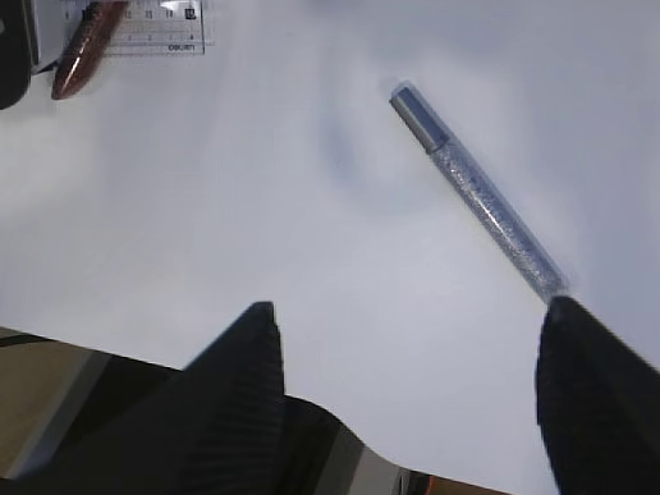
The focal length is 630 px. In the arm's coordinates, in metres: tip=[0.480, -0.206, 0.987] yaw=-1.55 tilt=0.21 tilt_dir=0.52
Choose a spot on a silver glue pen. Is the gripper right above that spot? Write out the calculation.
Silver glue pen: at (480, 191)
Spot straight below the gripper: (436, 147)
Offset right in the image ~ 0.021 m
Offset up in the image ~ -0.020 m
Image right, in the arm's axes = (cos(yaw), sin(yaw)) = (cos(-1.55), sin(-1.55)) = (0.021, -1.000)
Image up, in the arm's axes = (-sin(yaw), cos(yaw)) = (1.000, 0.021)
Move = offset right * image right + offset up * image up = 0.021 * (0.021, -1.000) + (-0.020) * (1.000, 0.021) = (-0.020, -0.021) m
New position = tip + move = (0.480, -0.206) + (-0.020, -0.021) = (0.460, -0.227) m
Length of the move = sqrt((-0.020)**2 + (-0.021)**2) = 0.029 m
Lined up (within 0.02 m)? 0.029 >= 0.02, so no
